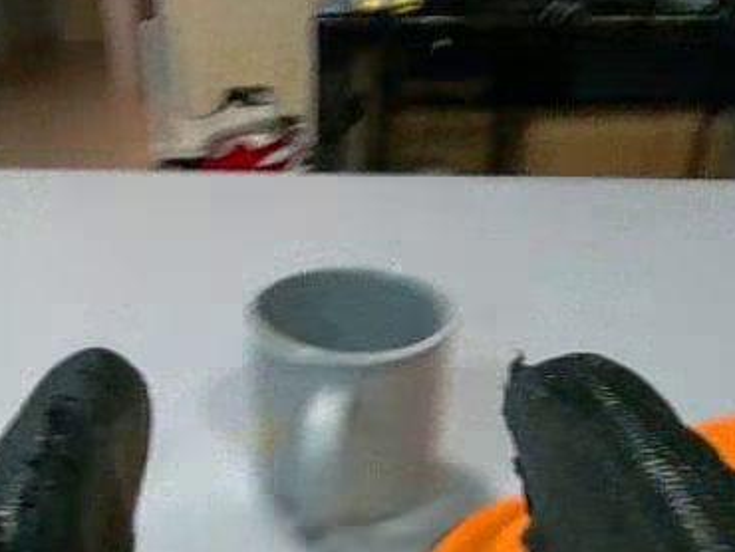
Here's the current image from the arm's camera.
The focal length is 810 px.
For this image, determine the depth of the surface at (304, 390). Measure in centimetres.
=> It's roughly 29.2 centimetres from the lens.
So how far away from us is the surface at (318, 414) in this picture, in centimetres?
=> That's 29.9 centimetres.
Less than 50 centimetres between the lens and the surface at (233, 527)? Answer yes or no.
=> yes
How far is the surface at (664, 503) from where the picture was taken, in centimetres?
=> It's 6.9 centimetres away.
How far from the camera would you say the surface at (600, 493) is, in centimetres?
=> Its depth is about 7.6 centimetres.
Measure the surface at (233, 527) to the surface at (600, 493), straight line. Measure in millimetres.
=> roughly 260 millimetres
